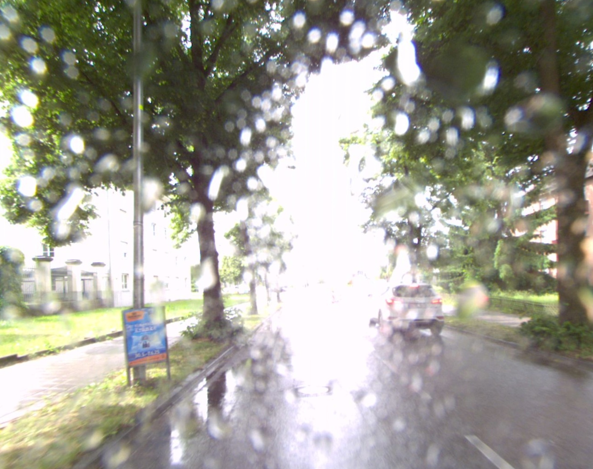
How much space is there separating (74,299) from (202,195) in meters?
20.4

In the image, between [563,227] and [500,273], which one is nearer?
[563,227]

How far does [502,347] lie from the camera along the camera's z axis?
1064 cm

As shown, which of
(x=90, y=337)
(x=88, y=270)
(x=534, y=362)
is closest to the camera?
(x=534, y=362)

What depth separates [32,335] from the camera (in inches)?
577

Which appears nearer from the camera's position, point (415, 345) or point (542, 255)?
point (415, 345)

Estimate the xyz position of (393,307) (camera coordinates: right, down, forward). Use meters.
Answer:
(2.71, 2.07, 11.61)

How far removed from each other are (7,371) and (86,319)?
14357 mm

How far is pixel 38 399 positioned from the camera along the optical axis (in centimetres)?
619

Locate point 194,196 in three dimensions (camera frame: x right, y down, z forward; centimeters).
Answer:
(-292, -101, 1231)

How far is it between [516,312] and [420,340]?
28.8 ft

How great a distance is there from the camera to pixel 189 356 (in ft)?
31.4

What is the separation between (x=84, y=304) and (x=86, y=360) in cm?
2108

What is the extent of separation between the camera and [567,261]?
891cm

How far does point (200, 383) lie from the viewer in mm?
7212

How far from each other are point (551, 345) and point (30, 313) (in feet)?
80.2

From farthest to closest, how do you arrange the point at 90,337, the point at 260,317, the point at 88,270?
the point at 88,270 → the point at 260,317 → the point at 90,337

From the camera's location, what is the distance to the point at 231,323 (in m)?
11.5

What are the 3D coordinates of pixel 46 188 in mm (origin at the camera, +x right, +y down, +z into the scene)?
(-5609, -974, 9708)

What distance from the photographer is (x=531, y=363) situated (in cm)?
917

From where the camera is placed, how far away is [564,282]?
8920 mm

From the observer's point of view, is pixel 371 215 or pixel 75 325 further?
pixel 371 215

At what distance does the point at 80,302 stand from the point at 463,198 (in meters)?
25.0
